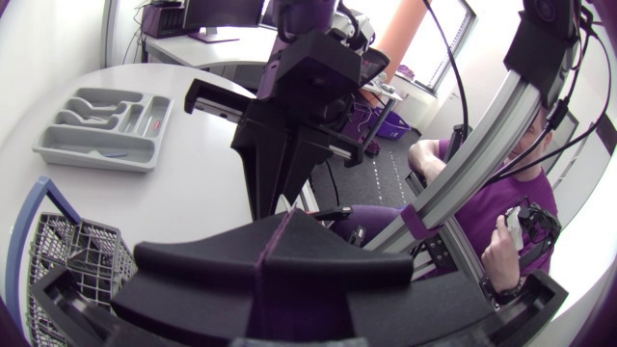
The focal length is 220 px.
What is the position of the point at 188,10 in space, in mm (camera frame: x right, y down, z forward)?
(-591, -783, 859)

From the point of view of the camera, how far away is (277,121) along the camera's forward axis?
0.519 feet

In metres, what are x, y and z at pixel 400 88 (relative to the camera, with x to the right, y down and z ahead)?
(1.479, -1.008, 2.845)

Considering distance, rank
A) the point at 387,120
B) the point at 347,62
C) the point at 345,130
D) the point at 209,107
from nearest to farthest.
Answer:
the point at 347,62 < the point at 209,107 < the point at 345,130 < the point at 387,120

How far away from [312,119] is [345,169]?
5.718 ft

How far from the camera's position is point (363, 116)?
1656 mm

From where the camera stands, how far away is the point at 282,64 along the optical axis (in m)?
0.146

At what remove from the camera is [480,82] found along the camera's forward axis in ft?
7.098

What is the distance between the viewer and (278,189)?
0.157 meters

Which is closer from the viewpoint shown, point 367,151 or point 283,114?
point 283,114

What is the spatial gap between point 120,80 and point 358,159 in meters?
0.844

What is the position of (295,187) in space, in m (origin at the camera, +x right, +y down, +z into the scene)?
(-0.003, 0.022, 0.156)

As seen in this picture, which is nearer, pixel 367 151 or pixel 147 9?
pixel 147 9

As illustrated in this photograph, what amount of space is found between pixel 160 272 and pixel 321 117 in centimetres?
15.7

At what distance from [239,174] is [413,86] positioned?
10.525 feet

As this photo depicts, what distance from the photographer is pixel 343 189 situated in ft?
5.456

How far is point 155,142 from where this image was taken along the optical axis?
1.321ft

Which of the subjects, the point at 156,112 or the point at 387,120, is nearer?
the point at 156,112

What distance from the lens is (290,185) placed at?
154 mm

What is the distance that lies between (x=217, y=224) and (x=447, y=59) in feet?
12.946

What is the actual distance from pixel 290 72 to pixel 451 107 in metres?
3.629

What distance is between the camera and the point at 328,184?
64.95 inches

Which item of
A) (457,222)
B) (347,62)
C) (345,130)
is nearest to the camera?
(347,62)
